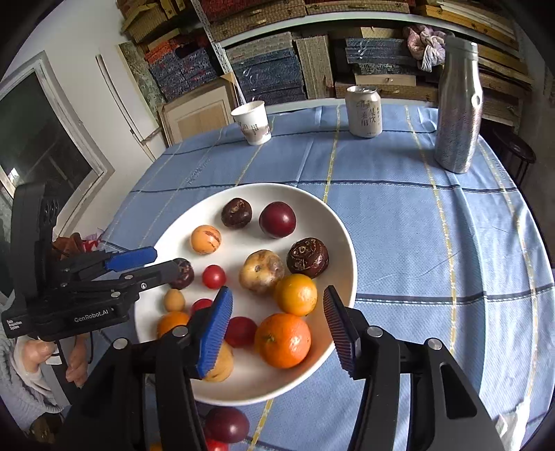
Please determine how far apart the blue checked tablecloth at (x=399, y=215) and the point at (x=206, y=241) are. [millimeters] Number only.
234

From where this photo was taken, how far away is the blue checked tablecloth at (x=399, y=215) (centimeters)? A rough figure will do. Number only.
23

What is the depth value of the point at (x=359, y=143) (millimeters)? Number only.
336

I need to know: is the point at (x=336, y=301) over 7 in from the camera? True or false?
false

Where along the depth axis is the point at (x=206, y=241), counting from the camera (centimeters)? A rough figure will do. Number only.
25

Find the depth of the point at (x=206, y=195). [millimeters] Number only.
364

